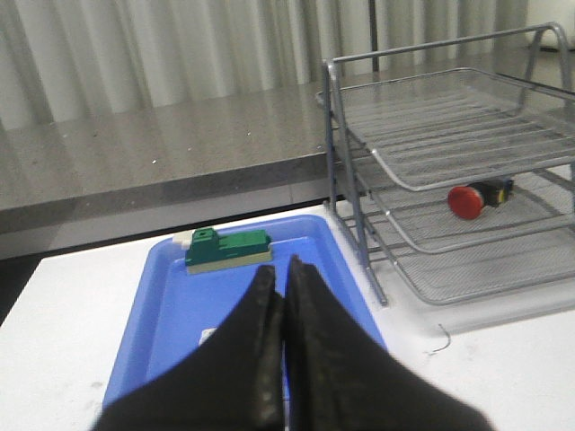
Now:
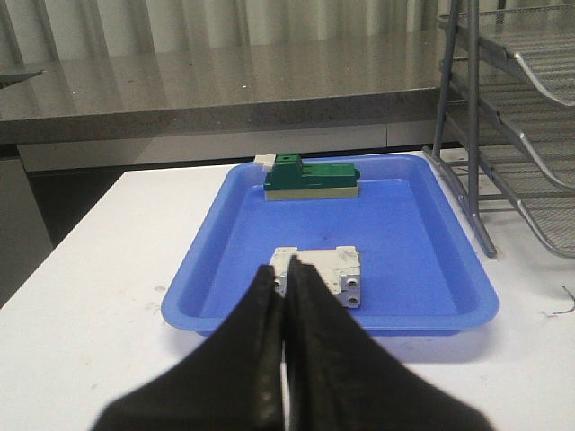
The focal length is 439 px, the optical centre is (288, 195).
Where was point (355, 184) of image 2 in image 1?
[267, 249]
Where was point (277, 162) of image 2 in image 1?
[194, 240]
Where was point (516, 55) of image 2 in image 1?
[373, 151]
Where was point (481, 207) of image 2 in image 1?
[373, 258]
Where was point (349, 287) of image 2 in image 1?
hidden
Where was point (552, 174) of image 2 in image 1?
[414, 241]
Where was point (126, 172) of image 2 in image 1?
[42, 260]
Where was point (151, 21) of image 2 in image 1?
[47, 92]
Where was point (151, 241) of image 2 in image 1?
[80, 336]
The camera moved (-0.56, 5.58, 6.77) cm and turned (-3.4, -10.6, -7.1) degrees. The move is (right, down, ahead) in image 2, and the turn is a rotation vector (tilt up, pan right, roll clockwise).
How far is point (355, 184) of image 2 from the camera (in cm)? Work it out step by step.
Match in image 1: (267, 249)
Lens distortion: small
Corrected for the turn = (267, 249) rotated by (3.4, 10.6, 7.1) degrees = (343, 225)
Shift in y = 225 - 184 = 41 px
Pixels from centre = 225 - 195 = 30 px
Depth = (focal length * move down - pixels from centre * move ahead) / shift = (439 * 5.58 - 30 * 6.77) / 41 = (2449.62 - 203.1) / 41 = 2246.52 / 41 = 54.8 cm
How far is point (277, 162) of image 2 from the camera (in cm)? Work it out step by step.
Match in image 1: (194, 240)
Lens distortion: small
Corrected for the turn = (194, 240) rotated by (3.4, 10.6, 7.1) degrees = (274, 206)
Shift in y = 206 - 162 = 44 px
Pixels from centre = 206 - 195 = 11 px
Depth = (focal length * move down - pixels from centre * move ahead) / shift = (439 * 5.58 - 11 * 6.77) / 44 = (2449.62 - 74.47) / 44 = 2375.15 / 44 = 54.0 cm
